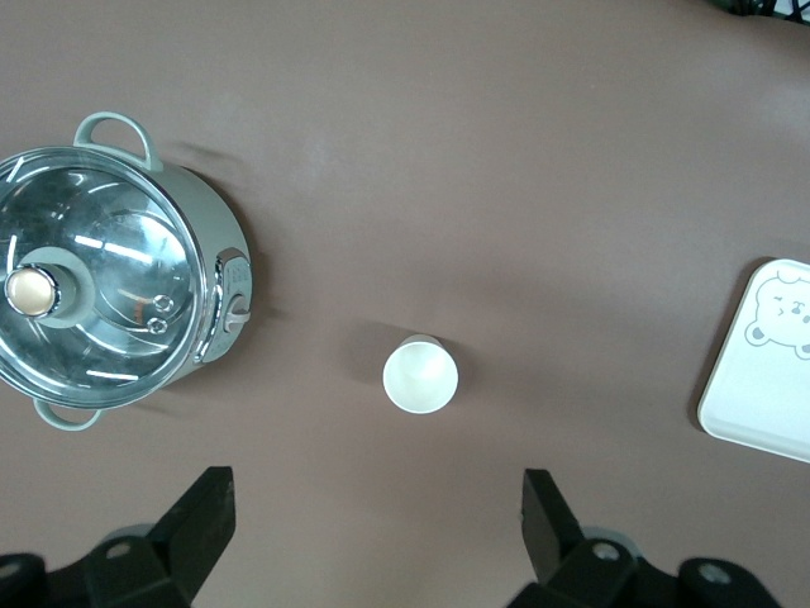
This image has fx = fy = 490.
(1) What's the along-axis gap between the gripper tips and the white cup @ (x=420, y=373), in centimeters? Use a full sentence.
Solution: The white cup @ (x=420, y=373) lies ahead of the gripper tips, along the gripper axis, by 34.6 centimeters.
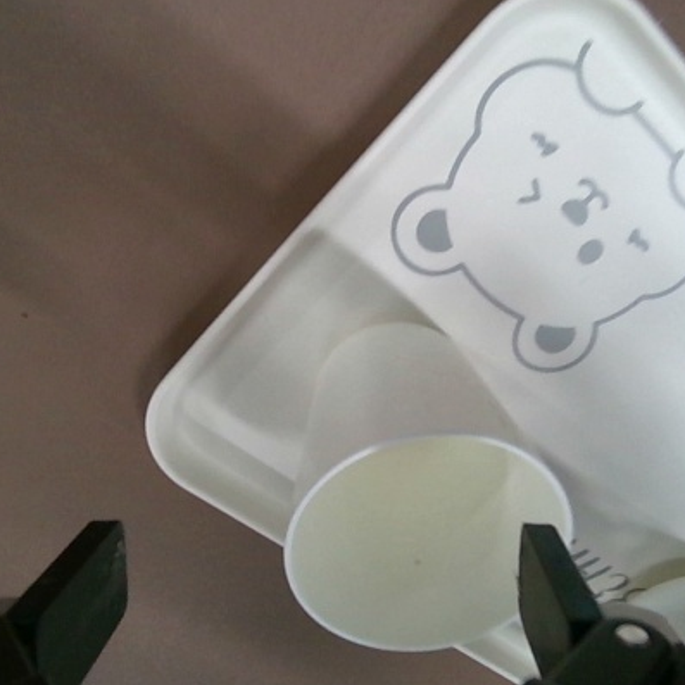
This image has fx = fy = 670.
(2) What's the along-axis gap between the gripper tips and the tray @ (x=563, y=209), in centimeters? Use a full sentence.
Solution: The tray @ (x=563, y=209) lies ahead of the gripper tips, along the gripper axis, by 7.0 centimeters.
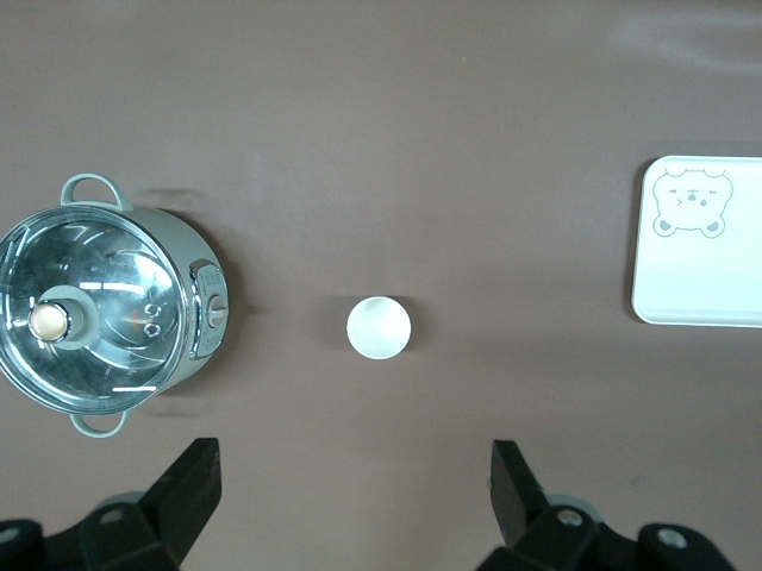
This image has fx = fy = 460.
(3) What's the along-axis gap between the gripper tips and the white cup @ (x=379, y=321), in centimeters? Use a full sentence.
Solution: The white cup @ (x=379, y=321) lies ahead of the gripper tips, along the gripper axis, by 40.0 centimeters.
